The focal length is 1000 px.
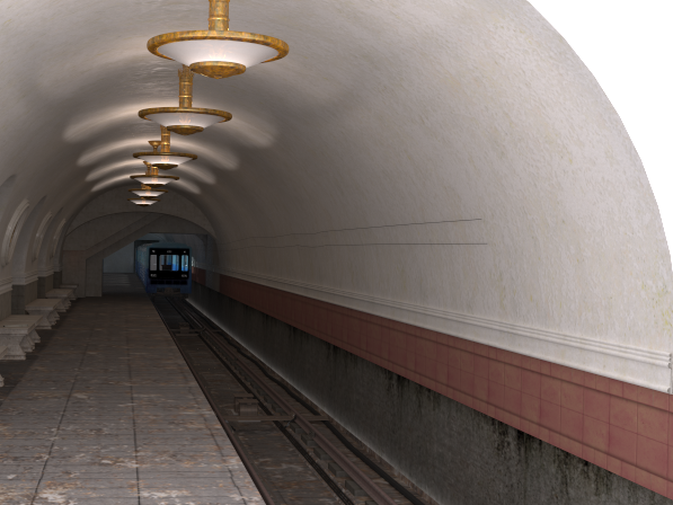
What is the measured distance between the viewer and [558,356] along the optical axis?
8.22 metres

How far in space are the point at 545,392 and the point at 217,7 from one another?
415 cm

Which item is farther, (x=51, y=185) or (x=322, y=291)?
(x=51, y=185)

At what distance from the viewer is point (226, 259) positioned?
33.3 metres

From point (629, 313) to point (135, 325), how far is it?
1761 cm

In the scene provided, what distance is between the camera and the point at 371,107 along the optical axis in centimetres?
1042

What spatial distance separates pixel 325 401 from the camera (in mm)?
17678

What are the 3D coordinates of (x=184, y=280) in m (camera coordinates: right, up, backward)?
(-7.19, -1.30, -46.84)

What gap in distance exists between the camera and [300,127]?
528 inches

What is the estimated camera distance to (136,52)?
10.7 m

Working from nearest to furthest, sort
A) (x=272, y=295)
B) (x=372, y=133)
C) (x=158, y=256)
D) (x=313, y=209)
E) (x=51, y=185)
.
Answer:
(x=372, y=133)
(x=313, y=209)
(x=51, y=185)
(x=272, y=295)
(x=158, y=256)

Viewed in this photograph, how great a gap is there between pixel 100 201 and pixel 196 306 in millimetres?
14004

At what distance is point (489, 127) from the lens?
27.3ft

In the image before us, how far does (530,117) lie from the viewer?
24.7 ft

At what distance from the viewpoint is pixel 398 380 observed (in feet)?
43.2

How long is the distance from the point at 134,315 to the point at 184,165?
4.83 metres

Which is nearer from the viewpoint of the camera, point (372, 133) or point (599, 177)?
point (599, 177)

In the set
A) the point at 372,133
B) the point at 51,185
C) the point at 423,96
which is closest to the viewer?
the point at 423,96

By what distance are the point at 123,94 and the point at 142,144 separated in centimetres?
748

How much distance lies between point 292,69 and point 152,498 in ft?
17.3

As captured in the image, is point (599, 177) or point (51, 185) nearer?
point (599, 177)

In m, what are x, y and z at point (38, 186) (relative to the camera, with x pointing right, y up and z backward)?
(-5.38, 1.19, -17.73)

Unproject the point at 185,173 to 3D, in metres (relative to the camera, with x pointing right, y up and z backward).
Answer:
(-4.02, 2.12, -26.42)
